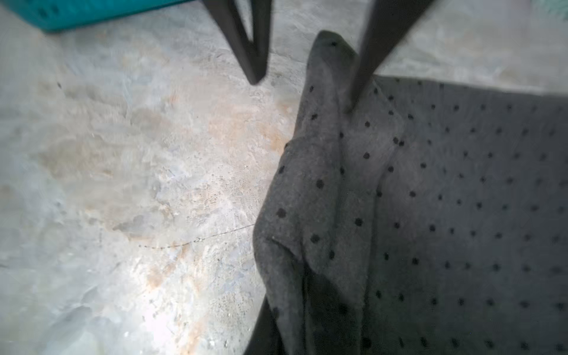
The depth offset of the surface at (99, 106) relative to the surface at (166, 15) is -2 inches.
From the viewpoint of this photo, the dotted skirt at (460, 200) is 6 inches away.
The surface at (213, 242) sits 5 inches from the camera.
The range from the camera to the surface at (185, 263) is 5 inches.
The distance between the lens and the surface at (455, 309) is 5 inches.
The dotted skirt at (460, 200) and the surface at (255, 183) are 6 inches apart.
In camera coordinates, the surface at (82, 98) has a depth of 7 inches.
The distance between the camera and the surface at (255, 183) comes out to 6 inches.
